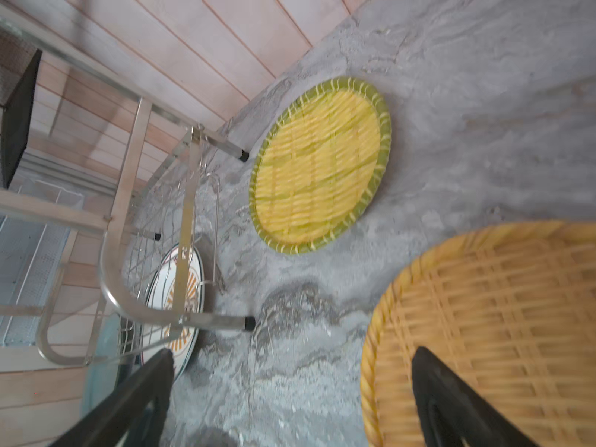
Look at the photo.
Q: How far does the spot at 513,54 sit from the spot at 550,142? Use cm.
A: 7.1 centimetres
Q: I need the actual distance from the spot at 295,40 to the spot at 304,98, not the on-screen one. Use cm.
A: 13.2 centimetres
Q: How far does the spot at 523,262 lie from the point of view of this shot? Use cm.
A: 13.6 centimetres
